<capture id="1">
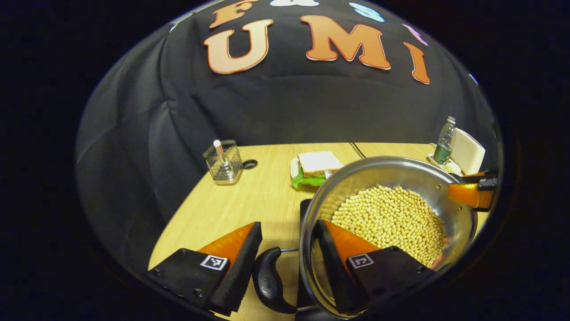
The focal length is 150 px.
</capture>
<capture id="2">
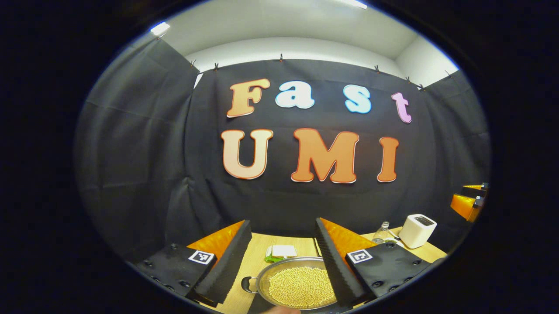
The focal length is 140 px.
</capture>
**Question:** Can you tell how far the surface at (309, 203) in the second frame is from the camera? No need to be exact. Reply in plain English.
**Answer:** It's 72cm away.

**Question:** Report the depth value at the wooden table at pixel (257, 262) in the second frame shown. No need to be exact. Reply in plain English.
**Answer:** Depth: 46cm.

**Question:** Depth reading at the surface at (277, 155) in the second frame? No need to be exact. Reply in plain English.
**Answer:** 73cm, roughly.

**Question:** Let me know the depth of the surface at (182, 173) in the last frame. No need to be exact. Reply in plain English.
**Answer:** I'd say 72cm.

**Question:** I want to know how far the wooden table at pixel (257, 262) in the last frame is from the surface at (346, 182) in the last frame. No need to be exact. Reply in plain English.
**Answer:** ~64cm

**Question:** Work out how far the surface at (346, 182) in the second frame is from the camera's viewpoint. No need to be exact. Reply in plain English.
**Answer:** Estimated at 68cm.

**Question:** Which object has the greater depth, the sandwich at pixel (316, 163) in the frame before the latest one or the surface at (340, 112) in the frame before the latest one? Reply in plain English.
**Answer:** The surface at (340, 112) in the frame before the latest one is further.

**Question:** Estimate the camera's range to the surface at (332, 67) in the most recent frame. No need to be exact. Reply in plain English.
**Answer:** It's about 74cm away.

